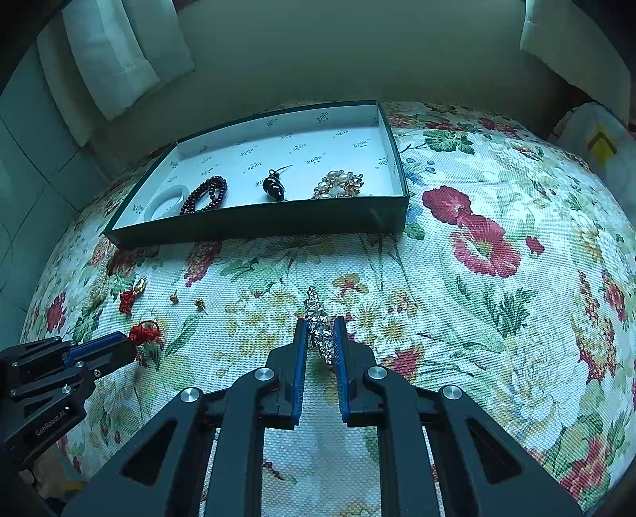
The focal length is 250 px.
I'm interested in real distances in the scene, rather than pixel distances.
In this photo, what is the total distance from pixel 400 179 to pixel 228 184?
7.37 inches

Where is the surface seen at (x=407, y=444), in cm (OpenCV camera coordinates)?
(2.2, 4.5, 4.7)

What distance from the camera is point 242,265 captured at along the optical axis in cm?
18.3

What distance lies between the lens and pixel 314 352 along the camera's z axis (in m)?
0.136

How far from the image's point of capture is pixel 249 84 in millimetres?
420

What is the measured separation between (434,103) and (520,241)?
38.7cm

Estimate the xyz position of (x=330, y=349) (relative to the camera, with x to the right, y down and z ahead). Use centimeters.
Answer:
(0.5, 4.2, 11.7)

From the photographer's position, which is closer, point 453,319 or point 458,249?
point 453,319

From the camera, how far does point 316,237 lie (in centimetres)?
18.6

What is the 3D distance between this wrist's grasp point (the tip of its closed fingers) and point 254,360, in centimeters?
4.8

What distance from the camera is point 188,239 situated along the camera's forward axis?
0.208 metres

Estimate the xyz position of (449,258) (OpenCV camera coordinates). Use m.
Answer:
(0.092, -0.006, 0.156)

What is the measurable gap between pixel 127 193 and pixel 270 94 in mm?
370

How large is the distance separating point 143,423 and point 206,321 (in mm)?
101

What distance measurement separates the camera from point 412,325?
135 millimetres

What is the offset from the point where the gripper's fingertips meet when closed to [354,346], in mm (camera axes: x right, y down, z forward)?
(13, -3, -33)

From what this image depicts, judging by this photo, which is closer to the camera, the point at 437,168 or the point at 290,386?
the point at 290,386

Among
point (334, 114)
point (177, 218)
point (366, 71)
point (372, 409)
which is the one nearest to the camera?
point (372, 409)

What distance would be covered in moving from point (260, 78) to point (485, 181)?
1.627 feet

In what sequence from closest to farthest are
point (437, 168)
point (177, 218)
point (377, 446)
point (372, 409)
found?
point (372, 409), point (377, 446), point (177, 218), point (437, 168)

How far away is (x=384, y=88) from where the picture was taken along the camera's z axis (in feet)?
1.359

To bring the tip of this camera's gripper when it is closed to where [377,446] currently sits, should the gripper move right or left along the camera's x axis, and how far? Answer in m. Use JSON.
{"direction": "right", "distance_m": 0.028}

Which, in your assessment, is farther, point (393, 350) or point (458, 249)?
point (458, 249)

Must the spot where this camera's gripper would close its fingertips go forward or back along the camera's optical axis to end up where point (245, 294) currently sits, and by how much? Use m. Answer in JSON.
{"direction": "forward", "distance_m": 0.038}

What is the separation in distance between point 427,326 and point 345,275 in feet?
0.209

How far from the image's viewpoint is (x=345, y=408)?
67mm

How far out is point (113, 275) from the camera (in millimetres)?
212
